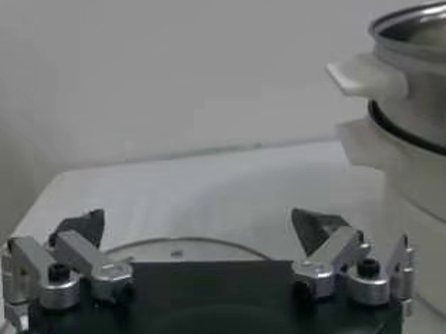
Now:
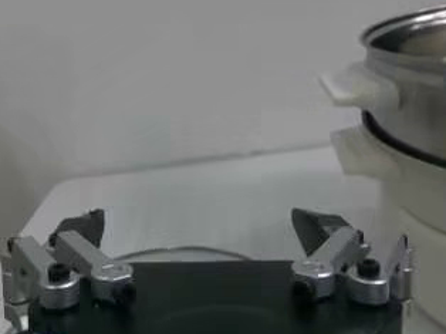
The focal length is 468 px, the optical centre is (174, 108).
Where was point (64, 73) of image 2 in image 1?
[66, 62]
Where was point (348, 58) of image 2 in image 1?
[356, 49]
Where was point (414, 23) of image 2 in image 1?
[422, 15]
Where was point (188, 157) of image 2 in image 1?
[189, 148]
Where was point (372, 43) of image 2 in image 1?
[381, 33]
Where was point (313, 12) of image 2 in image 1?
[317, 4]
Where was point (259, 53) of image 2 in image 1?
[262, 45]
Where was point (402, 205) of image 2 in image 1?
[407, 196]
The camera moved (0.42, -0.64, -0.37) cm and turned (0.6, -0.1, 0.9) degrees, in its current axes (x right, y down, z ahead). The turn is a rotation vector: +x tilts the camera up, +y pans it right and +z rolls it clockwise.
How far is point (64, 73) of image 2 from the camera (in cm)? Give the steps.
Match in image 1: (66, 62)
Lens distortion: small
Corrected for the turn = (66, 62) rotated by (-0.6, 0.1, -0.9) degrees = (66, 69)
Shift in y = 69 - 73 = -4 px, too small to triangulate
Depth by eye ≈ 73.3 cm
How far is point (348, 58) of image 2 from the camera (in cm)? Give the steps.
Match in image 1: (356, 49)
Lens distortion: small
Corrected for the turn = (356, 49) rotated by (-0.6, 0.1, -0.9) degrees = (356, 51)
Shift in x = 356 - 348 = 8 px, too small to triangulate
Depth by eye ≈ 69.9 cm
